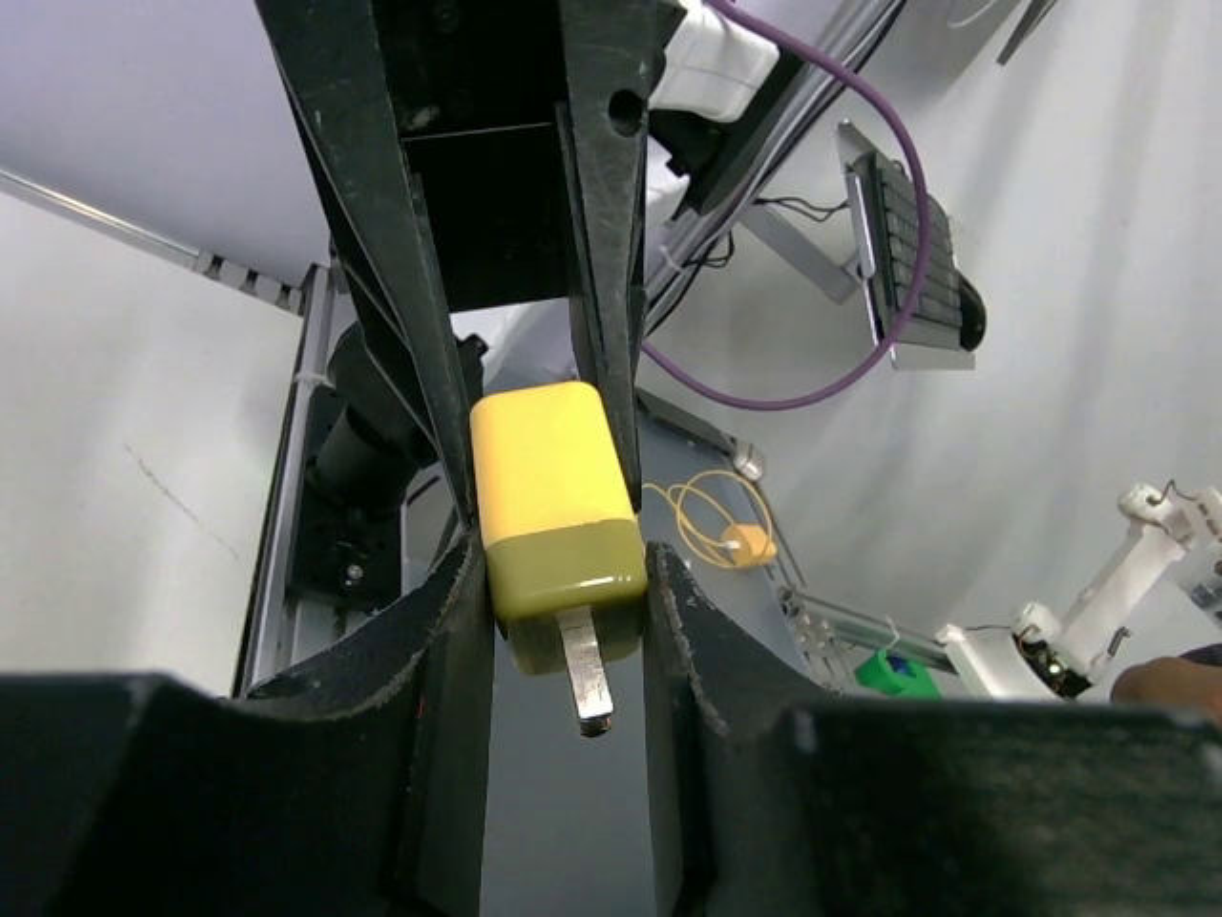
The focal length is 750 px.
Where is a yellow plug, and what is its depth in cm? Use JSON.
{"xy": [558, 520], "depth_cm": 12.4}
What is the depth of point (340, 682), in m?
0.074
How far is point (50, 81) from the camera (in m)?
0.563
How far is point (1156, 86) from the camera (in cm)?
80.5
